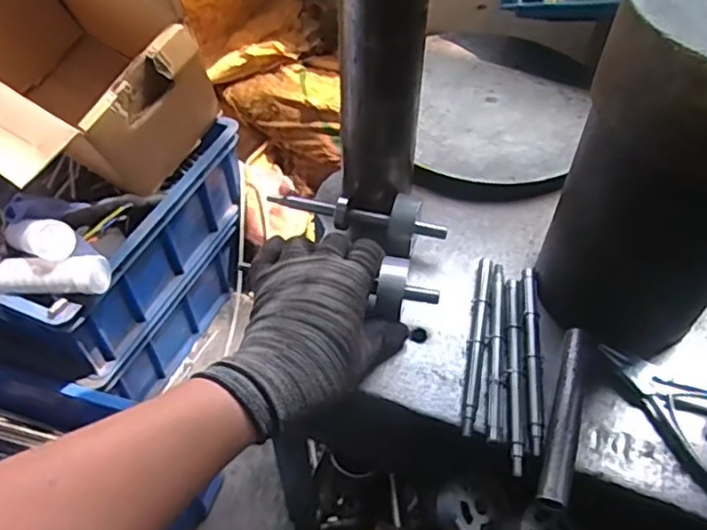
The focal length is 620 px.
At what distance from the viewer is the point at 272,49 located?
105.5 centimetres

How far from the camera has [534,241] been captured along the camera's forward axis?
0.563 metres

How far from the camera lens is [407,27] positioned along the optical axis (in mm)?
434

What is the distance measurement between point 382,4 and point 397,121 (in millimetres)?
107

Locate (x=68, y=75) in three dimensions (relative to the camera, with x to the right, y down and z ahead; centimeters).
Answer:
(-46.3, -30.9, 100.2)

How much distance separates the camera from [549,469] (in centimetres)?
40.9

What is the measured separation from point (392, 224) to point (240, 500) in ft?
1.743

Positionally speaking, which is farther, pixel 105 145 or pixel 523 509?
pixel 105 145

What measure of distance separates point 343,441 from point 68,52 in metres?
0.746

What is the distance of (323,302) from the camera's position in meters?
0.428

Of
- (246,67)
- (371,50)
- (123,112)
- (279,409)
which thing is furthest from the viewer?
(246,67)

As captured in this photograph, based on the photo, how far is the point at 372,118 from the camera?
1.631ft

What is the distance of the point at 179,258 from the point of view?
0.920m

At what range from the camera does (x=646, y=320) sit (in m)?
0.468

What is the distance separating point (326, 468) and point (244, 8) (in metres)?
0.767

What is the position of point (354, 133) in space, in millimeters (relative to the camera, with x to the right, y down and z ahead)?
(1, -109, 510)

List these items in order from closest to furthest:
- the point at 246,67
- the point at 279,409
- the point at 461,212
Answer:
the point at 279,409, the point at 461,212, the point at 246,67

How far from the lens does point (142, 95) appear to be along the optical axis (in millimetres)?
770

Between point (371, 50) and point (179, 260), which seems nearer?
point (371, 50)

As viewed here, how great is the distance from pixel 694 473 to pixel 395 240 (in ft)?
0.908

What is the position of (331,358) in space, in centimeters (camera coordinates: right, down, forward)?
(-1.5, 6.2, 40.9)

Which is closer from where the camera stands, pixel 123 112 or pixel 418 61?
pixel 418 61

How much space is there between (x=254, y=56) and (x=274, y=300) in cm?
73.4
